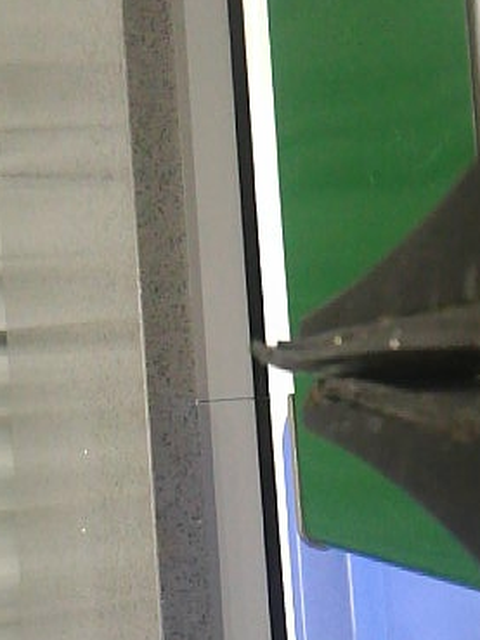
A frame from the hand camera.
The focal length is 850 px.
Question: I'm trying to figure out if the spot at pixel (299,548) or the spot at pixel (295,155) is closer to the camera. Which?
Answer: the spot at pixel (295,155)

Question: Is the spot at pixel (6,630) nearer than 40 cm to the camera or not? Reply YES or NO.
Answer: NO

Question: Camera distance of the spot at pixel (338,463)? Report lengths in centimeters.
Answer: 40.5 cm

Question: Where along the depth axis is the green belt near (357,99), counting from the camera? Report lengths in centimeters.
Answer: 38.7 cm

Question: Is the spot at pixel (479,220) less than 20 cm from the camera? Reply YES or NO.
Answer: YES

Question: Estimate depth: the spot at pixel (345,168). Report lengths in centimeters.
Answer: 39.7 cm

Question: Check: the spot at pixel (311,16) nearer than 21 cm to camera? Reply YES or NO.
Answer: NO

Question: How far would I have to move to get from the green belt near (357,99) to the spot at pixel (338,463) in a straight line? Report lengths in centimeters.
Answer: 16.5 cm

